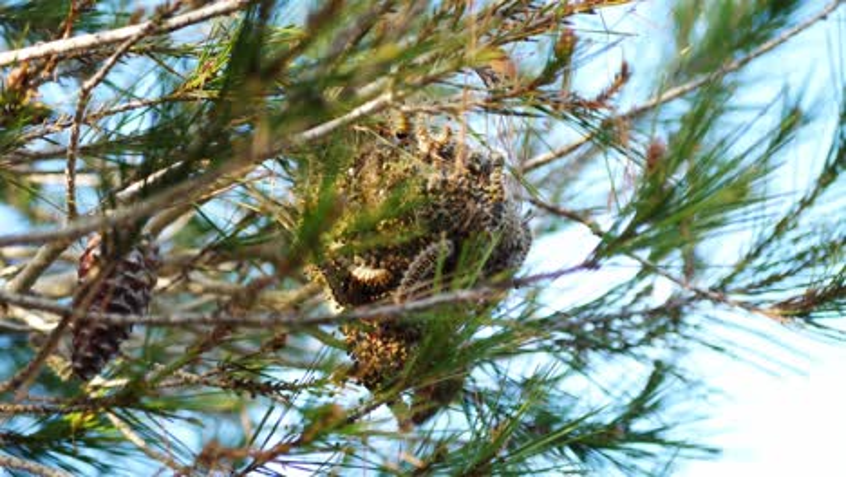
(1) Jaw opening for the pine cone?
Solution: ~35 millimetres
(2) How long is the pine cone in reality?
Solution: ~76 millimetres
